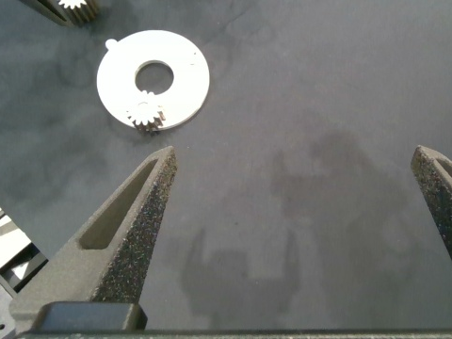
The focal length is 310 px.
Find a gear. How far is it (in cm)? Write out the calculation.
Location: (145, 116)
Edges: (137, 105), (162, 125)
Span in the image = √((162 - 137)² + (125 - 105)²) = 32 px
Real span ≈ 3.7 cm
Depth = focal length · real span / span in the image = 310 · 3.7 / 32 = 35.8 cm
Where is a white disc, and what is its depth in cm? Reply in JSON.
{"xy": [152, 46], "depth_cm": 39.3}
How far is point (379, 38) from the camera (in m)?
0.440
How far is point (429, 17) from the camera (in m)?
0.457
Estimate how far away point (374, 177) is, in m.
0.390
